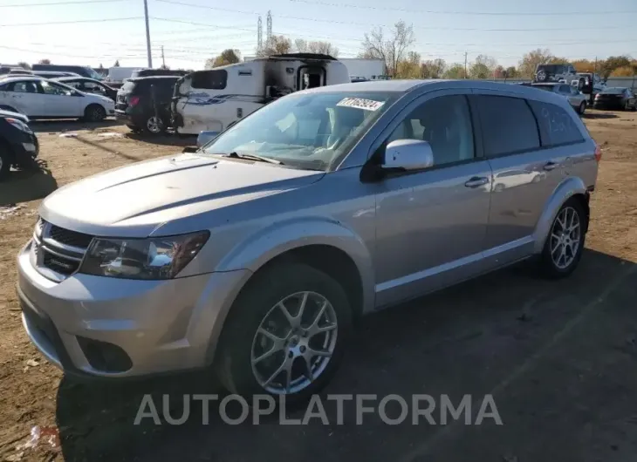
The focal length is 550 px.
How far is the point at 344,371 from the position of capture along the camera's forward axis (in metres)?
3.46

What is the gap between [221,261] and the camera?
8.58ft

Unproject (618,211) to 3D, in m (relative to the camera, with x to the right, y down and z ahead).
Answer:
(4.27, -0.28, 7.84)

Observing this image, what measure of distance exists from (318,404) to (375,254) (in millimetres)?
928

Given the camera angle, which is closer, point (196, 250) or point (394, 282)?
point (196, 250)

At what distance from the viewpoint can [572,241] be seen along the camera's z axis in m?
5.12

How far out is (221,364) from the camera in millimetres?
2766

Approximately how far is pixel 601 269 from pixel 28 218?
671cm

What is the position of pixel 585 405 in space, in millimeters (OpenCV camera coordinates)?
(1520, 994, 3127)

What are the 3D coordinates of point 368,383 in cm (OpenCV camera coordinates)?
(30, 93, 333)

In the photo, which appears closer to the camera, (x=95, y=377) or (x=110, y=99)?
(x=95, y=377)

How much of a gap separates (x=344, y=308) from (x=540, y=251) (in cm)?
241

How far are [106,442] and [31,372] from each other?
982mm

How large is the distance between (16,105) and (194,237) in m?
20.1

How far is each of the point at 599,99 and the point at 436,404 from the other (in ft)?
121

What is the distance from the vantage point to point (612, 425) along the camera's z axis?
294cm

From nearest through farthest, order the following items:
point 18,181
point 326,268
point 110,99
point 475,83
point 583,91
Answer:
point 326,268, point 475,83, point 18,181, point 110,99, point 583,91

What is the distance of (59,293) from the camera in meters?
2.58

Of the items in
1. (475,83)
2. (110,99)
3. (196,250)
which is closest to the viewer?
(196,250)

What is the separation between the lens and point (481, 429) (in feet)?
9.60

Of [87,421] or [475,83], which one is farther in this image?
[475,83]

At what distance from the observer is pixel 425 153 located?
10.5 ft

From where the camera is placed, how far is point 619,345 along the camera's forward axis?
3836 millimetres
